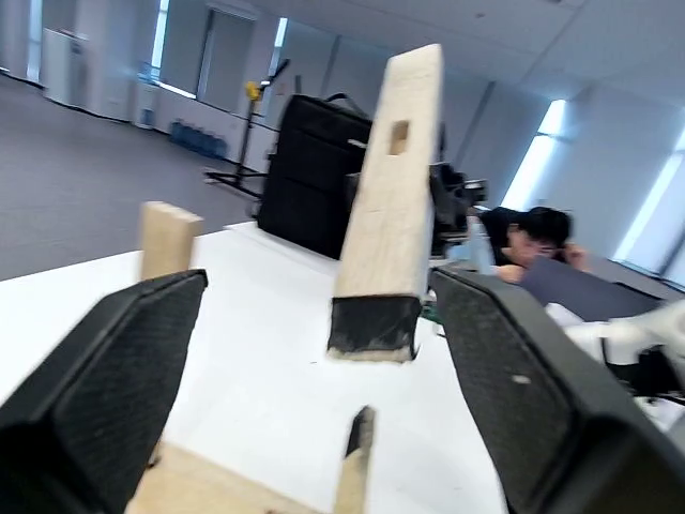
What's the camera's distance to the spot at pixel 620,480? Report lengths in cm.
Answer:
Along the camera's viewing axis, the spot at pixel 620,480 is 4 cm out.
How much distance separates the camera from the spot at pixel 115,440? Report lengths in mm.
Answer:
Along the camera's viewing axis, the spot at pixel 115,440 is 60 mm out.
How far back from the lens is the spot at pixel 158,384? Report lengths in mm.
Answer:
The camera sees the spot at pixel 158,384 at a depth of 75 mm.
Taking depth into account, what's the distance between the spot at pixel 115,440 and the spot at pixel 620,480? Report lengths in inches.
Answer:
Between the spot at pixel 115,440 and the spot at pixel 620,480, the distance is 3 in.
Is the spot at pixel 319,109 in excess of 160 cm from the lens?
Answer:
no
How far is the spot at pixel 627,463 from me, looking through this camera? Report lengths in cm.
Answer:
The camera sees the spot at pixel 627,463 at a depth of 4 cm.
